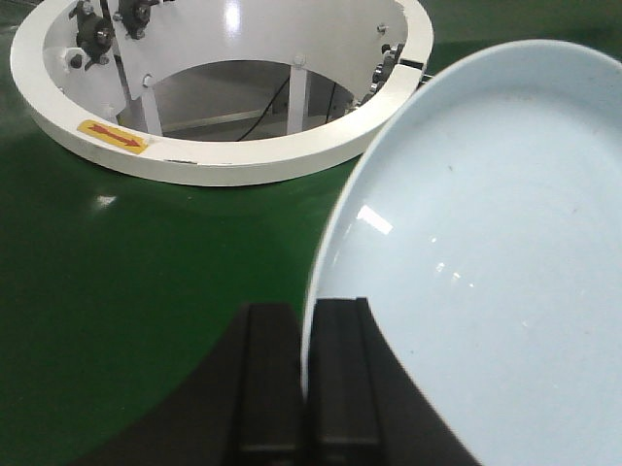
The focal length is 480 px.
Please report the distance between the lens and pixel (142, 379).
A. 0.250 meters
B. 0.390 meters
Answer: B
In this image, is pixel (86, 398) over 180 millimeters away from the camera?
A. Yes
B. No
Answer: A
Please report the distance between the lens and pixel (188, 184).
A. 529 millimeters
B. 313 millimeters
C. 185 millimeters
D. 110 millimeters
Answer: A
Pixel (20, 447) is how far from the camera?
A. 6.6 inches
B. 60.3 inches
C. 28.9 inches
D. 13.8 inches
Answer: D
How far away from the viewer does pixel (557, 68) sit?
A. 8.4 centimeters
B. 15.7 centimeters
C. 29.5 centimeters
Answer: B
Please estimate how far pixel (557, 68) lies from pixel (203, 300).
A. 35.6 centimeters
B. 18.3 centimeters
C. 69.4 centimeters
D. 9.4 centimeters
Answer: A
